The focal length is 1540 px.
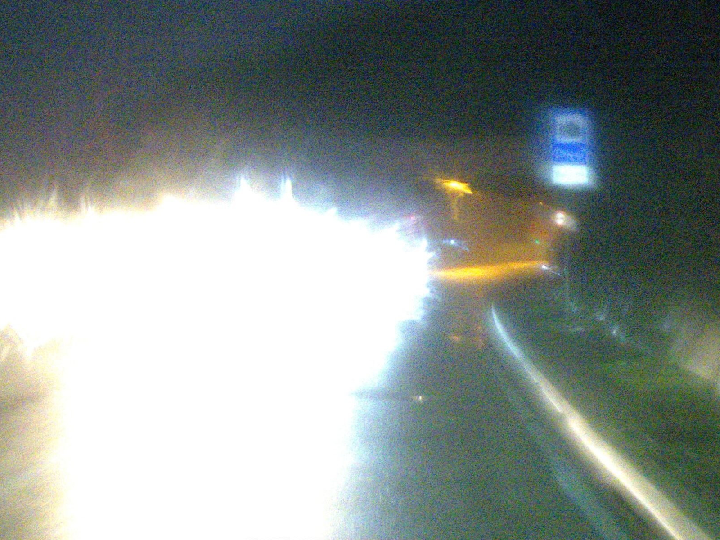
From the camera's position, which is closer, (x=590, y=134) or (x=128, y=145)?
(x=590, y=134)

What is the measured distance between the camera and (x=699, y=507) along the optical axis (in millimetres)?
8328

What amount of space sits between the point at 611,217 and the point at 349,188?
51905 millimetres

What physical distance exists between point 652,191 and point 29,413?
14.4m

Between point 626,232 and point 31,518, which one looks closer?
point 31,518

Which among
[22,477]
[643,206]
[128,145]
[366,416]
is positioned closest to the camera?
[22,477]

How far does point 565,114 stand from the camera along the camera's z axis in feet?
83.7

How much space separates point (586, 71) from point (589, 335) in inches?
171

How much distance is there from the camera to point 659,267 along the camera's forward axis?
2140 centimetres

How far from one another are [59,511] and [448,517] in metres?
2.22

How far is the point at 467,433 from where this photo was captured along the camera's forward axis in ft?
40.8

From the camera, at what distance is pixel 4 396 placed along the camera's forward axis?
14.6 meters

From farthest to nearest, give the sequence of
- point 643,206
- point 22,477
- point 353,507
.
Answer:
point 643,206 → point 22,477 → point 353,507

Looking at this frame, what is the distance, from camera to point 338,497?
937cm

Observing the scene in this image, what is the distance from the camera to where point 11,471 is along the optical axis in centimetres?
1000

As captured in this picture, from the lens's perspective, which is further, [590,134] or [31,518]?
[590,134]

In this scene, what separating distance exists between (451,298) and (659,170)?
13.2 ft

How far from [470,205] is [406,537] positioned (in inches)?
709

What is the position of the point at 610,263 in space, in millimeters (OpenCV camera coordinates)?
(4166, -98, 25553)

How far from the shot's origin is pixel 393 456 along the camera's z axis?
36.7 feet

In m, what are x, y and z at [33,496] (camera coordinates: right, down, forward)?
(-1.94, 1.34, 9.18)

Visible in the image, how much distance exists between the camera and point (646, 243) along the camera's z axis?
25.5 m

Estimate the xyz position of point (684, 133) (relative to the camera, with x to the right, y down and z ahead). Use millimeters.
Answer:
(5348, -2235, 25381)
